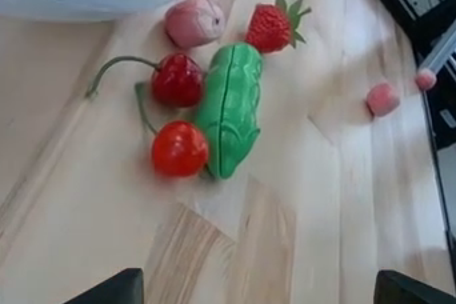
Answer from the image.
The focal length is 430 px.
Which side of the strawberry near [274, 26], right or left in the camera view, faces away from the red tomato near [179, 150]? right
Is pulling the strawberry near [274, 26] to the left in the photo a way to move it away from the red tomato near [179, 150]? no
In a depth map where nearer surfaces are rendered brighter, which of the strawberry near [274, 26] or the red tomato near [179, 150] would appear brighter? the red tomato
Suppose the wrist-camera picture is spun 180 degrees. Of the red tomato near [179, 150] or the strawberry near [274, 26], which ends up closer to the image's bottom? the strawberry
